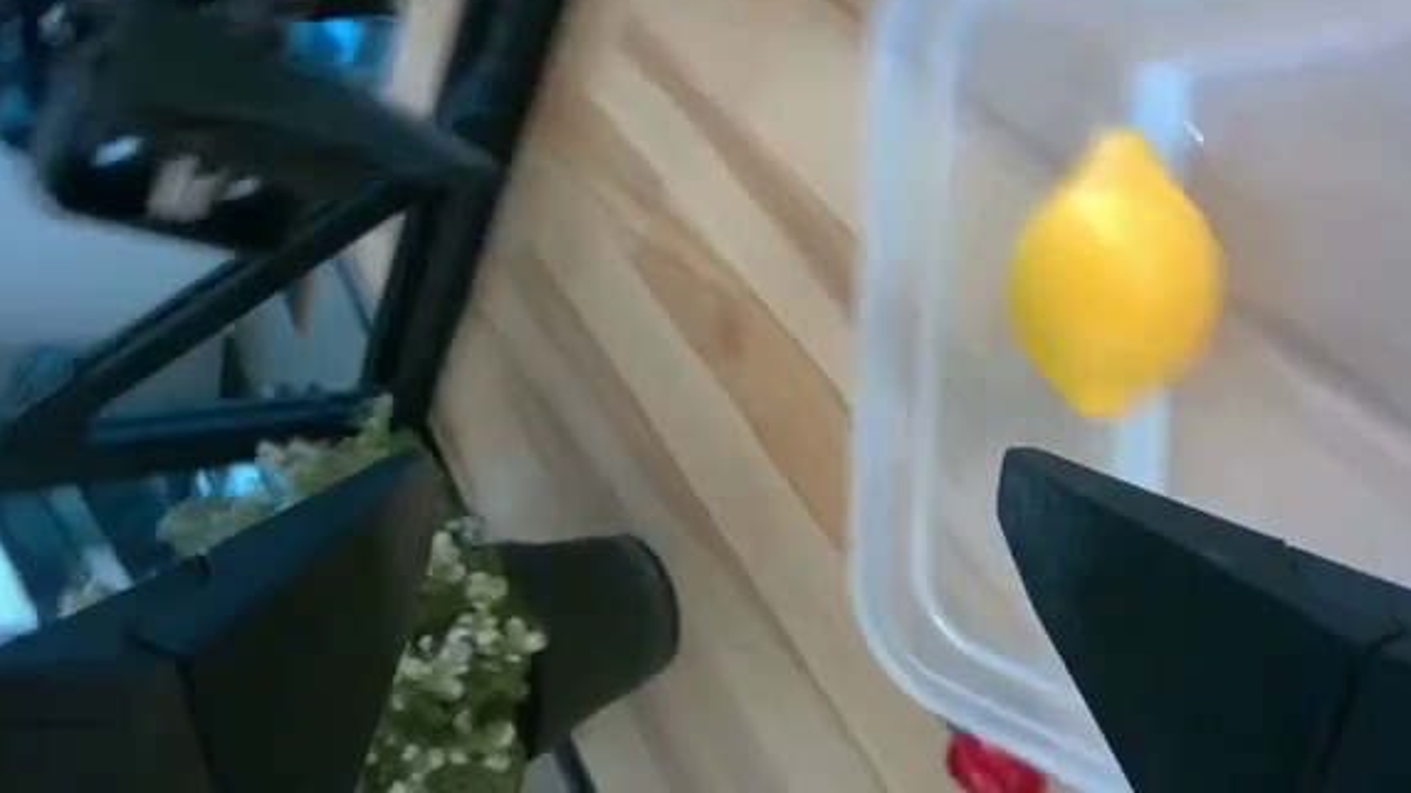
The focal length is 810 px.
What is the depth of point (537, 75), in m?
0.401
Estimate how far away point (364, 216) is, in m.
0.385
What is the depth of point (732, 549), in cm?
32.0
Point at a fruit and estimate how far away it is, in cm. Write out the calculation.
Pixel: (1118, 275)
Endpoints: (1033, 361), (1192, 202)
Apparent size = √((1192 - 1033)² + (361 - 202)²) = 225 px
Physical size ≈ 4.9 cm
Depth = focal length × physical size / apparent size = 810 × 4.9 / 225 = 17.6 cm
